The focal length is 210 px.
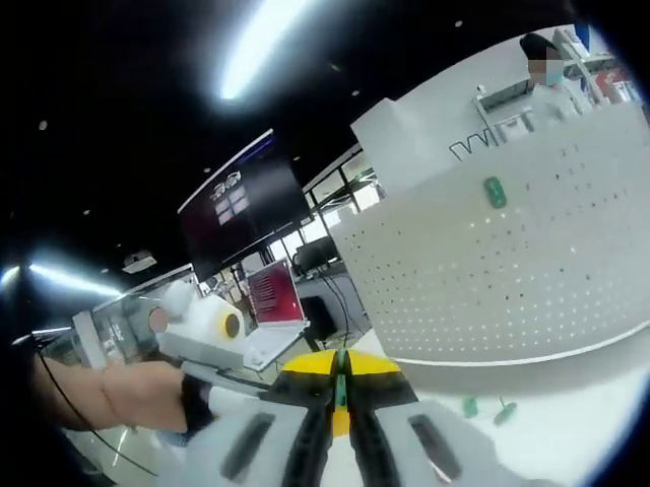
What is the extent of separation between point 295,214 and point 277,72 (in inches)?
73.81

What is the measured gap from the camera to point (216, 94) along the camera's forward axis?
1274 mm

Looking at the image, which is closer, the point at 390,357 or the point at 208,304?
the point at 208,304

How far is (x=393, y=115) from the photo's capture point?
2410 millimetres

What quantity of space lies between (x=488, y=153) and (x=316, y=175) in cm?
459.0

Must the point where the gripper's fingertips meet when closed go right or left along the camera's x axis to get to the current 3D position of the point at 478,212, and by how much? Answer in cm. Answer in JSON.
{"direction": "right", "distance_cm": 19.0}

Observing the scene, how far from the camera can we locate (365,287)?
1.550 feet

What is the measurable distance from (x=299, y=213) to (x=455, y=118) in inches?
102.15

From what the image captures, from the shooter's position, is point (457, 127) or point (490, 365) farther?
point (457, 127)

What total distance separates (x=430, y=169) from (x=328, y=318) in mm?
2322

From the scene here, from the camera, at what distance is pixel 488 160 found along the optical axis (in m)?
0.222

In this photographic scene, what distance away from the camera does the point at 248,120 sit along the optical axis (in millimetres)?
1997

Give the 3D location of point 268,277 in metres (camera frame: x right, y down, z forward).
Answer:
(-0.275, 0.111, 0.812)

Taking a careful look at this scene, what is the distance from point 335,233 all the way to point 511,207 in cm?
35.5

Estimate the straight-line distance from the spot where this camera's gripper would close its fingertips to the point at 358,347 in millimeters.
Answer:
574

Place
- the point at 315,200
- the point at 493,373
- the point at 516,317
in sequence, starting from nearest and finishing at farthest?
the point at 516,317 → the point at 493,373 → the point at 315,200

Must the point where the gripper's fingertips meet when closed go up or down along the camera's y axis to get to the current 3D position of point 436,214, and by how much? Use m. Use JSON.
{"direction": "up", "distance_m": 0.109}

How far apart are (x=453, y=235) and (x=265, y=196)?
1.844 feet

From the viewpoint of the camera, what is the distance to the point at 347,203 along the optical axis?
4.428 metres

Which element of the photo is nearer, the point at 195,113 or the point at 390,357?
the point at 390,357

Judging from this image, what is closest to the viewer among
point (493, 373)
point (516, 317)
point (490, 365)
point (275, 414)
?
point (275, 414)

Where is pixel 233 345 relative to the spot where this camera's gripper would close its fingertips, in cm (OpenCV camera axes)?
(-10.6, 3.1, 3.4)

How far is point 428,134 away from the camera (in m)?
2.346

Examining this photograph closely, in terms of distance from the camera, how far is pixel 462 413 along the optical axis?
0.234 m

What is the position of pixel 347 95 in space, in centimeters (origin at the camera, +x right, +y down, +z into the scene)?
(11.7, -192.0, 218.8)

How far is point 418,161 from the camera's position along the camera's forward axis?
2.454 meters

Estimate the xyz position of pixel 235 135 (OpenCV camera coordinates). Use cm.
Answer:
(-125.7, -138.8, 213.0)
